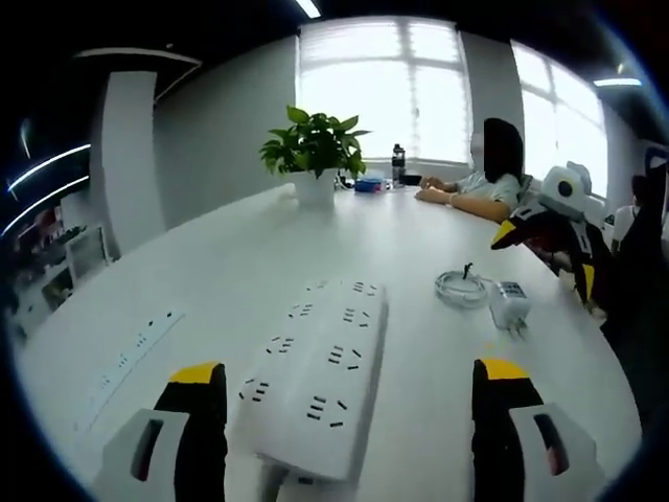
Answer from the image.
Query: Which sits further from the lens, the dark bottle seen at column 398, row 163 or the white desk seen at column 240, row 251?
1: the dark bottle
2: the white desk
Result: 1
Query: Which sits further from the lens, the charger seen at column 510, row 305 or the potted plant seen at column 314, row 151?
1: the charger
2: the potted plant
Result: 2
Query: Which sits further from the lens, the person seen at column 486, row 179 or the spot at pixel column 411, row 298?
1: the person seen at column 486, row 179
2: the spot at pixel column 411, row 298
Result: 1
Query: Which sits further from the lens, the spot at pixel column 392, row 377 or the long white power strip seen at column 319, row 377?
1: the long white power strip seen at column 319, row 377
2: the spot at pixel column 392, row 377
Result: 2
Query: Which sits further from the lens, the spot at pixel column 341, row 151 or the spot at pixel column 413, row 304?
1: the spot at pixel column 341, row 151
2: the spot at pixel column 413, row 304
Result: 1
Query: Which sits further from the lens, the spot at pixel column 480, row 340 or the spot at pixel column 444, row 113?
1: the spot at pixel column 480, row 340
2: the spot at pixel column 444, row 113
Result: 2
